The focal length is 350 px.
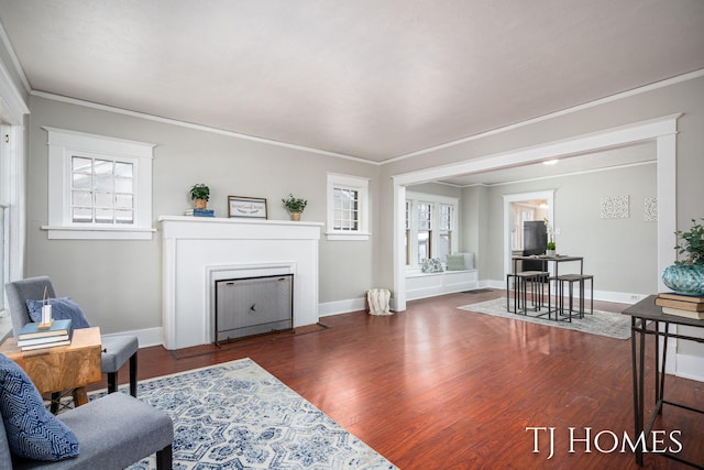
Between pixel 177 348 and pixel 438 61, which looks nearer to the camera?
pixel 438 61

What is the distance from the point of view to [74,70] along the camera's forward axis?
296 cm

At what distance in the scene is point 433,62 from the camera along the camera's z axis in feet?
9.08

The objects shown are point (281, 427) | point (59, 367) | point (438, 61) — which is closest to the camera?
point (59, 367)

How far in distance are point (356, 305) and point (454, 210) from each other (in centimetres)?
407

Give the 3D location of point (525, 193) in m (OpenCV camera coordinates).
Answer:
(3.97, -0.96, 7.95)

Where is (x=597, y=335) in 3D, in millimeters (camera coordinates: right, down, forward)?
(3087, 1257, 4359)

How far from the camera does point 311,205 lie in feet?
17.7

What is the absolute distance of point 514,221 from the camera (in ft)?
31.5

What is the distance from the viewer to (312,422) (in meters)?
2.33

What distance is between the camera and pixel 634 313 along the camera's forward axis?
6.20ft

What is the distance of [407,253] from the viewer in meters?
7.73

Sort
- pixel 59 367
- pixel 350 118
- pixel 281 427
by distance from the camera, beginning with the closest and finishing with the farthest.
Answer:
pixel 59 367 < pixel 281 427 < pixel 350 118

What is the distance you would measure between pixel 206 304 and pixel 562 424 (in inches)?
142

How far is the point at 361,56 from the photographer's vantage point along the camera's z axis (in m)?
2.69

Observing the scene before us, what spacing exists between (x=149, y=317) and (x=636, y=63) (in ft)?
17.4

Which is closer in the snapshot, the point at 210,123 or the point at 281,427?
the point at 281,427

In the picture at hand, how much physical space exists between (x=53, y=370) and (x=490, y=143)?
4.64 m

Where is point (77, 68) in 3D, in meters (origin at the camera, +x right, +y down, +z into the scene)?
(-2.31, -1.40, 2.92)

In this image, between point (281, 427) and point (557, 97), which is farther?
point (557, 97)

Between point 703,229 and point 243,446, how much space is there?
2.99m

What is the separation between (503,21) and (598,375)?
9.93 ft

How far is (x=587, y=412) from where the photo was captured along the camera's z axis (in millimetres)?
2469
